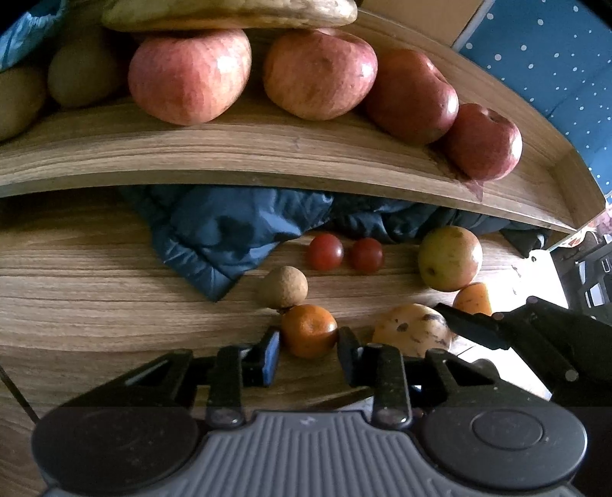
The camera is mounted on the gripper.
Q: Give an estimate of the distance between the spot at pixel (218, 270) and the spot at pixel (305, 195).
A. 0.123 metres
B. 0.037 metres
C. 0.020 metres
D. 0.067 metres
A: D
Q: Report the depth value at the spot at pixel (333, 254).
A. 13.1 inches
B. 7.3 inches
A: B
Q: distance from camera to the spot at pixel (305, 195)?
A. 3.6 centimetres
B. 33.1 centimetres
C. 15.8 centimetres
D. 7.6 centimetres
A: C
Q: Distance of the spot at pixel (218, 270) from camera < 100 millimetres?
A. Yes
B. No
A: B
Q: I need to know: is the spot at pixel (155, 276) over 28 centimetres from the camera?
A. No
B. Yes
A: A
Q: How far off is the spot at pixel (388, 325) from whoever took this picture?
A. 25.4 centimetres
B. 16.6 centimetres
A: B
